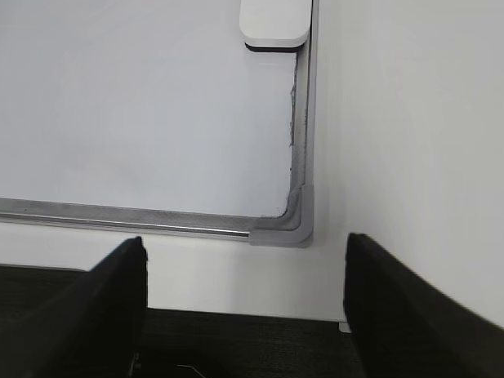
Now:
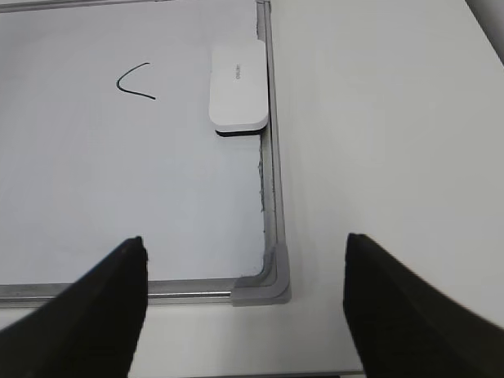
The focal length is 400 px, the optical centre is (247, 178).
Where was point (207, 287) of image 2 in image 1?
[225, 224]
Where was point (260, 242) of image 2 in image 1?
[286, 180]
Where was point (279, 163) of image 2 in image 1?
[315, 90]
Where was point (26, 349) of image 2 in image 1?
on the gripper
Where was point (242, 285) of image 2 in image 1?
[262, 226]
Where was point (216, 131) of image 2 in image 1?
[246, 44]
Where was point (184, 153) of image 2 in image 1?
[207, 67]
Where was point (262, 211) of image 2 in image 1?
[290, 145]
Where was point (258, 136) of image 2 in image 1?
[294, 55]
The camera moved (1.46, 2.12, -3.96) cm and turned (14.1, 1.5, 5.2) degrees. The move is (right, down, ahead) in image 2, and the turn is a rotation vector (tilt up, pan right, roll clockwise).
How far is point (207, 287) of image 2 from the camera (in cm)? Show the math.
In image 1: (225, 224)
Lens distortion: small
With the camera's turn undone = (225, 224) rotated by (-14.1, -1.5, -5.2) degrees = (222, 331)
Shift in y = 331 - 287 = 44 px
Pixels from centre = 331 - 178 = 153 px
Depth = (focal length * move down - pixels from centre * move ahead) / shift = (400 * 2.12 - 153 * (-3.96)) / 44 = (848 - (-605.88)) / 44 = 1453.88 / 44 = 33.0 cm
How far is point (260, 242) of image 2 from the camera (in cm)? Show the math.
In image 1: (286, 180)
Lens distortion: small
With the camera's turn undone = (286, 180) rotated by (-14.1, -1.5, -5.2) degrees = (281, 277)
Shift in y = 277 - 242 = 35 px
Pixels from centre = 277 - 178 = 99 px
Depth = (focal length * move down - pixels from centre * move ahead) / shift = (400 * 2.12 - 99 * (-3.96)) / 35 = (848 - (-392.04)) / 35 = 1240.04 / 35 = 35.4 cm
